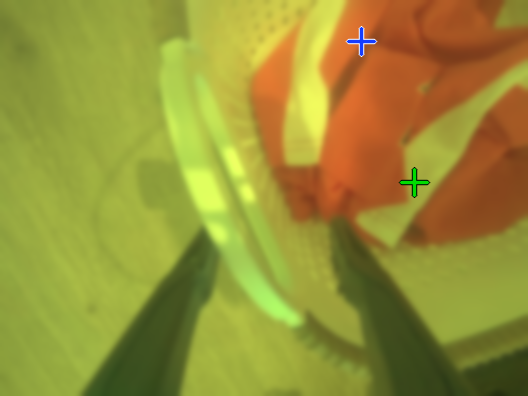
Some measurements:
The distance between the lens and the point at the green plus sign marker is 0.179 m.
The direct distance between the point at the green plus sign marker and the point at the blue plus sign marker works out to 0.100 m.
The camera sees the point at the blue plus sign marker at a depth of 0.167 m.
